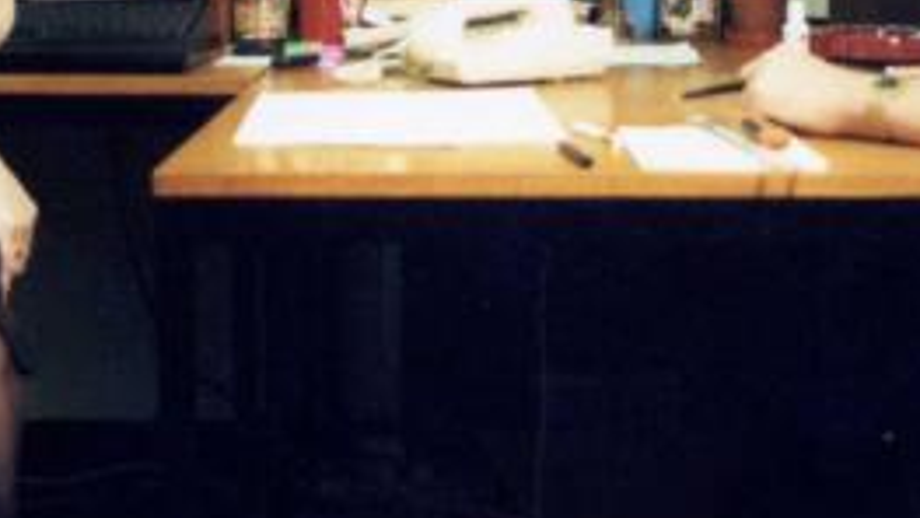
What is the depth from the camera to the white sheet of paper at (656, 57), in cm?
227.9
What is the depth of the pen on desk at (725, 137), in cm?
166.7
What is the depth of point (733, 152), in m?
1.559
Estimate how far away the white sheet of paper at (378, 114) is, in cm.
172.9
